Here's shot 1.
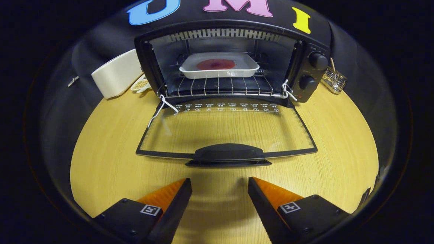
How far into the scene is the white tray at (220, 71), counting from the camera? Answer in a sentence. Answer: I'd estimate 19.2 centimeters.
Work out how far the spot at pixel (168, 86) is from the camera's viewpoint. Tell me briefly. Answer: Looks like 22.4 centimeters.
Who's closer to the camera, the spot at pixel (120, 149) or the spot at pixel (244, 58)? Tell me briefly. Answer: the spot at pixel (120, 149)
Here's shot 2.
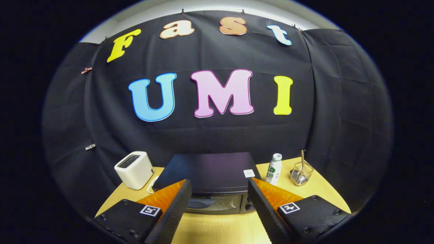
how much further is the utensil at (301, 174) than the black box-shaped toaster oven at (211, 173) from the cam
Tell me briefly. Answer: Roughly 8.0 centimeters.
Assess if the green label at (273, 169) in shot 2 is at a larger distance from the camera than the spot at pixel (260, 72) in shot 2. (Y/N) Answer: N
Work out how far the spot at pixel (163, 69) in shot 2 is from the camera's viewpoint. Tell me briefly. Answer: Estimated at 67.9 centimeters.
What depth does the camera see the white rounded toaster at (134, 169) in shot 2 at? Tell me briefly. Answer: Depth: 43.8 centimeters.
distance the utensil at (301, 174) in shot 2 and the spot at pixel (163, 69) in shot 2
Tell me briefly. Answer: Looks like 105.1 centimeters.
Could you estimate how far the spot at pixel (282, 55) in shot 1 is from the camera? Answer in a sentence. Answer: I'd say 19.0 centimeters.
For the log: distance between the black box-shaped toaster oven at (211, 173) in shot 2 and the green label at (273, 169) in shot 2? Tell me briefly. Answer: Roughly 25.0 centimeters.
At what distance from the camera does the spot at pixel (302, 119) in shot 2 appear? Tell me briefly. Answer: 80.6 centimeters, roughly.
